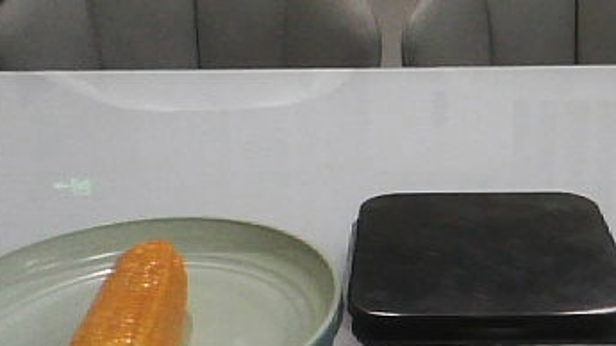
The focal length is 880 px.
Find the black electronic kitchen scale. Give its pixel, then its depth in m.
(488, 316), 0.394 m
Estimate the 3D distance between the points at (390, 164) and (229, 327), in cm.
27.8
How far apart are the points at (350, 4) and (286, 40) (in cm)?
10.7
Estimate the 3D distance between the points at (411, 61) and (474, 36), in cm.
11.0
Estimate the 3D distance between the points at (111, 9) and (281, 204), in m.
0.69
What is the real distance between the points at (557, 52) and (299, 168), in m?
0.63
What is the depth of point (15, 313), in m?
0.46
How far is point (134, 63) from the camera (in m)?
1.18
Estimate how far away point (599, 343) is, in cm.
39.5
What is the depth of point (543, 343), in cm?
39.2
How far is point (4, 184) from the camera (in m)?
0.66
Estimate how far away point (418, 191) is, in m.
0.65
